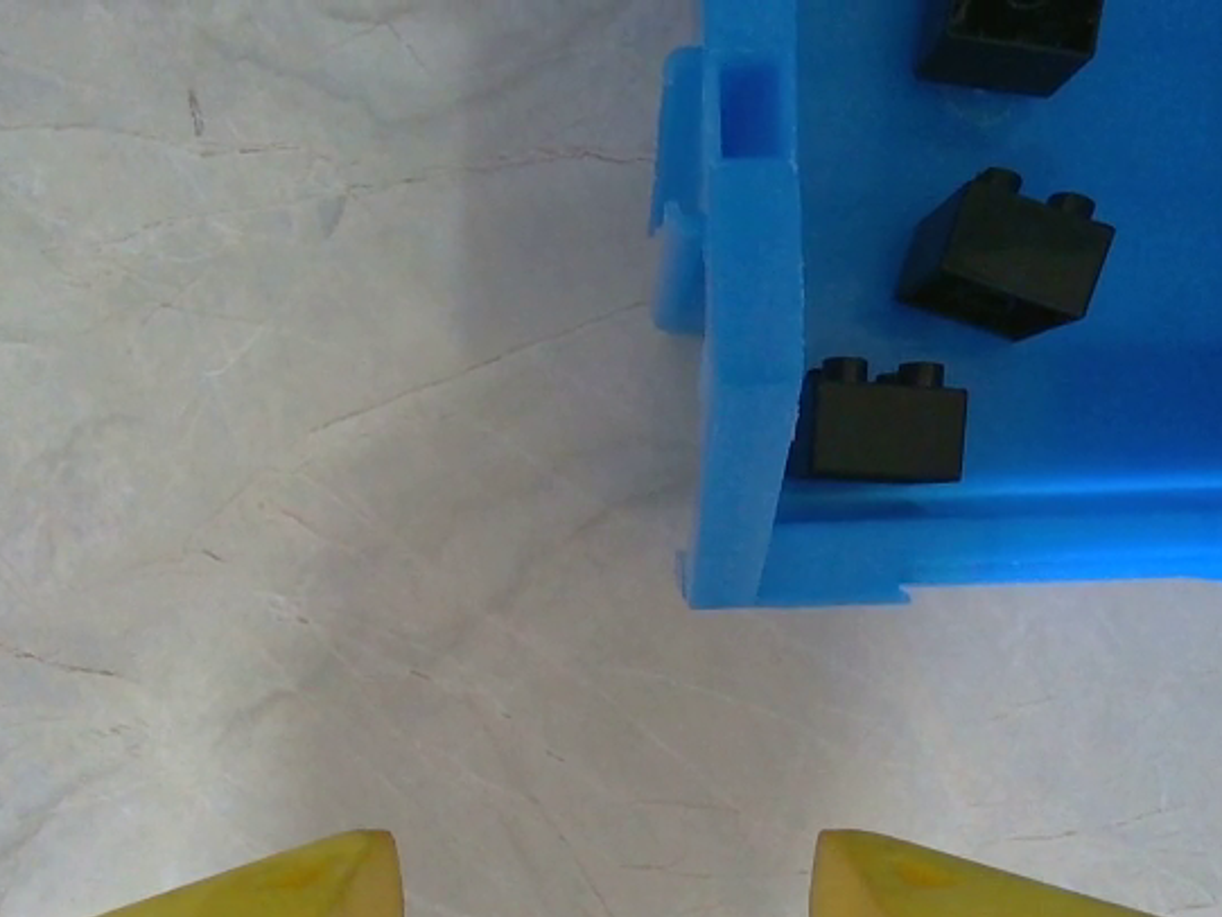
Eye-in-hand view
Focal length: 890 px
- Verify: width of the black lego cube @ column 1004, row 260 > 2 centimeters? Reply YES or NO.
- YES
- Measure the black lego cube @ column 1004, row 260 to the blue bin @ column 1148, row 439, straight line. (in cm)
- Around 6.7 centimeters
